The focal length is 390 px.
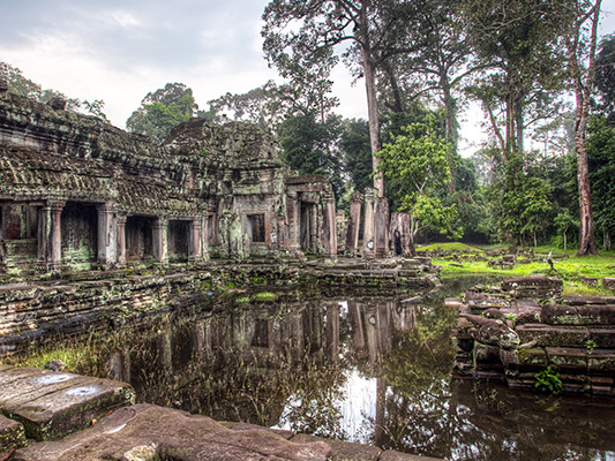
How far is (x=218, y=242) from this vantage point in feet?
47.8

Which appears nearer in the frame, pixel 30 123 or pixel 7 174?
pixel 7 174

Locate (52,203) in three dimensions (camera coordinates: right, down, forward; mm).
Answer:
(-5370, -570, 7897)

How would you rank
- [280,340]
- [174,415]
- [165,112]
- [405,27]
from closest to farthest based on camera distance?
1. [174,415]
2. [280,340]
3. [405,27]
4. [165,112]

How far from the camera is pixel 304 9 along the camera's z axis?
898 inches

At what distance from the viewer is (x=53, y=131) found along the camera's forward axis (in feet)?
29.9

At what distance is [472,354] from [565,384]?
1052mm

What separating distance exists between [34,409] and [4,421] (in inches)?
8.6

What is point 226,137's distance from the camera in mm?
14954

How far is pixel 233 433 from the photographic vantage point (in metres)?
2.48

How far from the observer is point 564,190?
984 inches

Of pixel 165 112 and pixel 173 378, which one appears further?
pixel 165 112

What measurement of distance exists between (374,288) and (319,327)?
5316 millimetres

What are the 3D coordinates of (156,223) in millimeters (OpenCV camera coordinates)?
(-4313, -213, 10836)

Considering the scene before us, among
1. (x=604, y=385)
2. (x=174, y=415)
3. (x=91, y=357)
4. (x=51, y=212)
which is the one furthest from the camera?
(x=51, y=212)

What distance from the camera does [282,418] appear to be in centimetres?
380

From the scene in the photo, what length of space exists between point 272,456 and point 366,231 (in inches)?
563

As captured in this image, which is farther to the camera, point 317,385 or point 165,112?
point 165,112

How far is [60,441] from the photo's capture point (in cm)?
238

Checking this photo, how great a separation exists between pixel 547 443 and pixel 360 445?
1.97 meters

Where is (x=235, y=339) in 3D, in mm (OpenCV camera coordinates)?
(-1256, 1907, 6719)

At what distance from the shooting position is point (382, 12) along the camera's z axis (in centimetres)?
2284

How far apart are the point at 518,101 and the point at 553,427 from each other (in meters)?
29.0
